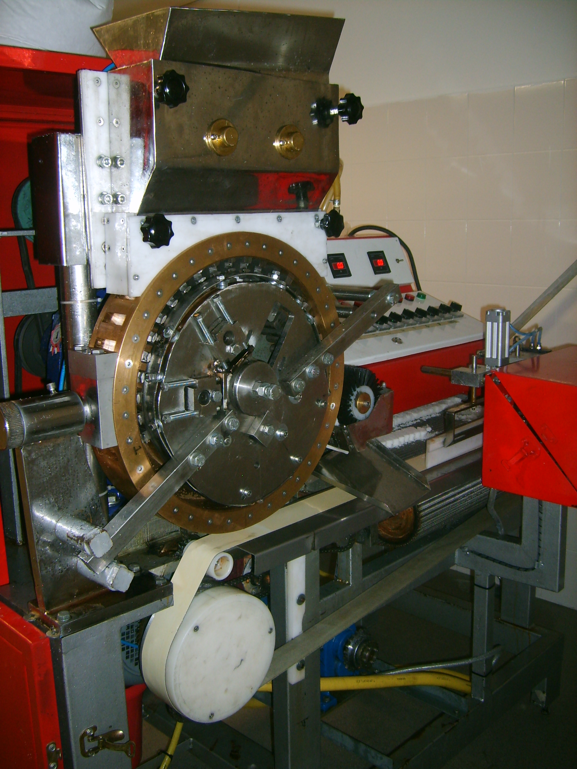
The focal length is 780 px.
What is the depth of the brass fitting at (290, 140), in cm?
125.0
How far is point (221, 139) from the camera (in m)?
1.143
